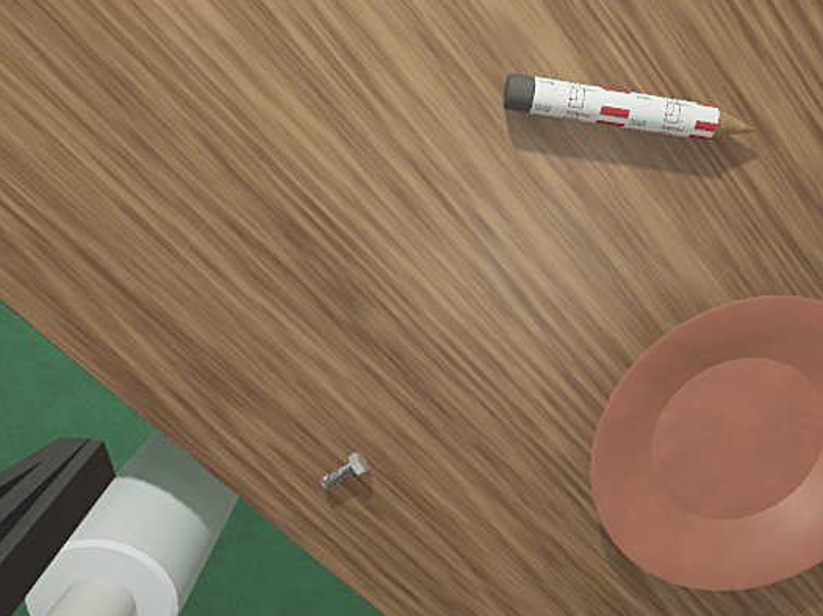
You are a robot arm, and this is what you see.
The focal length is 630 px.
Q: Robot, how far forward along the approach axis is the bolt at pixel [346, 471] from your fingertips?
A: Still 0.225 meters.
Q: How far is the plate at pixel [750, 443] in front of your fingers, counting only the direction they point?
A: The plate at pixel [750, 443]: 0.254 meters.
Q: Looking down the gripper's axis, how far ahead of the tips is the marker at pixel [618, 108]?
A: It's 0.271 meters.
